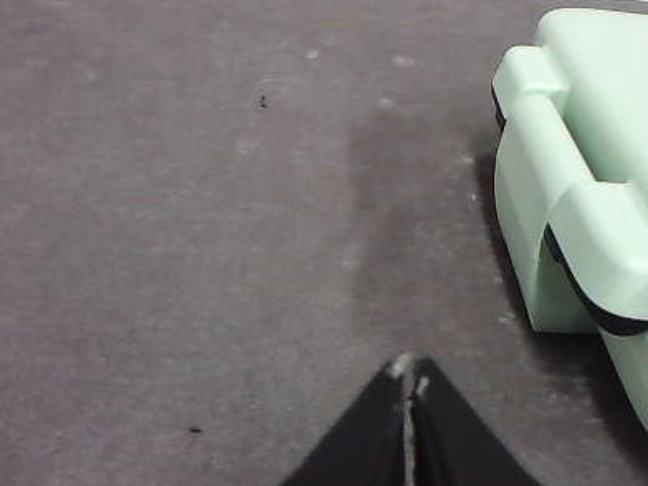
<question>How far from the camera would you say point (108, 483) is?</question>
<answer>241 millimeters</answer>
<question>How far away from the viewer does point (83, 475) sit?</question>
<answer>243 millimeters</answer>
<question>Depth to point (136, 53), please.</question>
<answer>492 millimeters</answer>
